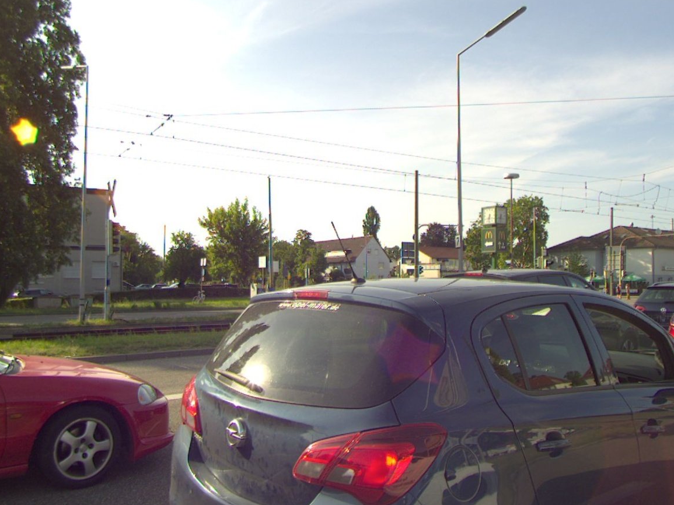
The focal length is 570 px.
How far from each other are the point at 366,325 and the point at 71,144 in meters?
39.9

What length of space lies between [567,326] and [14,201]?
119ft

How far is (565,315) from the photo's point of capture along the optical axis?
2.73m

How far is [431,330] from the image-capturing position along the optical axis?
6.97 ft

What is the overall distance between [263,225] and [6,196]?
3318 centimetres

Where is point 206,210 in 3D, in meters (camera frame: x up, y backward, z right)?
(4.35, -61.97, -14.24)

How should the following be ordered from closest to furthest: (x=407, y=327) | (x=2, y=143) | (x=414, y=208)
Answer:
(x=407, y=327), (x=2, y=143), (x=414, y=208)

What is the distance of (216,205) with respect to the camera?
6101cm

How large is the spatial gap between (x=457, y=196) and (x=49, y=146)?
96.1ft

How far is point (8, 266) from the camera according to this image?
3705cm

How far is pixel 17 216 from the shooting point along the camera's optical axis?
34351mm

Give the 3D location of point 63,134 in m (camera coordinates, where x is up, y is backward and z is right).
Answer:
(7.64, -37.56, -18.44)

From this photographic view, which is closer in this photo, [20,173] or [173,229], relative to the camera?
[20,173]

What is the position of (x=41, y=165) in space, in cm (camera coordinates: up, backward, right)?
(523, -3473, -1846)

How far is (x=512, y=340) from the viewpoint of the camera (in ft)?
7.49

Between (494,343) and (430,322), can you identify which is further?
(494,343)

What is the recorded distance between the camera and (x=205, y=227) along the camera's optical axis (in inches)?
2418

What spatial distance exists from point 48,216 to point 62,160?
4.55 metres

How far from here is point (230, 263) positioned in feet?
206

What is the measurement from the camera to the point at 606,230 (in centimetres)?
8179

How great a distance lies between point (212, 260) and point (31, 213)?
26309 millimetres

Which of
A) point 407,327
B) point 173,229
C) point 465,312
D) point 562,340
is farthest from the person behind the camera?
point 173,229

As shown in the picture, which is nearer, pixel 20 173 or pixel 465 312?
pixel 465 312
